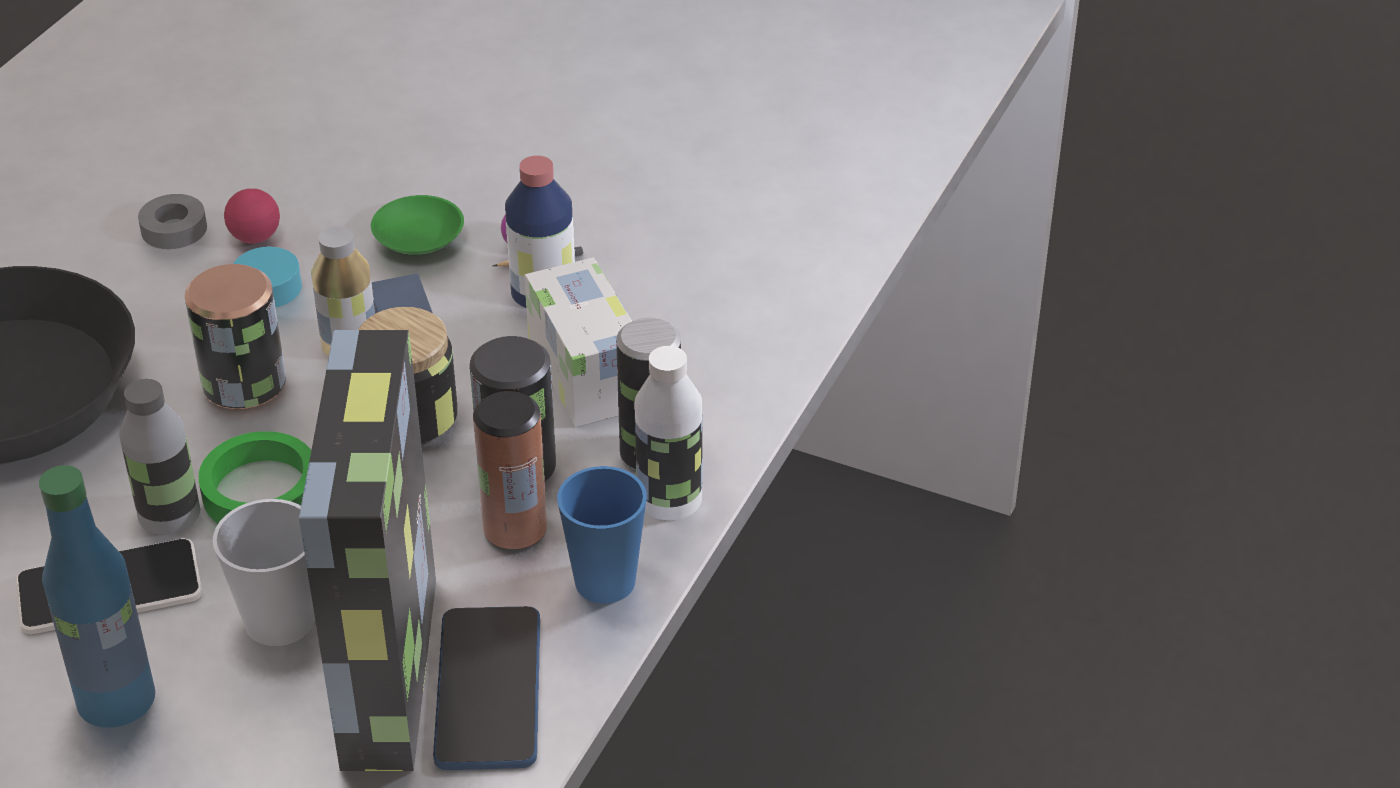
### Of the two, the spot at (974, 726) and the spot at (416, 369), which is closest to the camera?
The spot at (416, 369) is nearer.

### Of the two, the spot at (412, 207) and the spot at (8, 658), which is closest to the camera?
The spot at (8, 658) is nearer.

### Of the two, the spot at (270, 605) and the spot at (224, 217), which is closest to the camera?
The spot at (270, 605) is nearer.

### Tell me how far it is between the can at pixel (236, 336) and the bottle at pixel (537, 224). Use meters. No need to be exact.
It comes to 0.3 m.

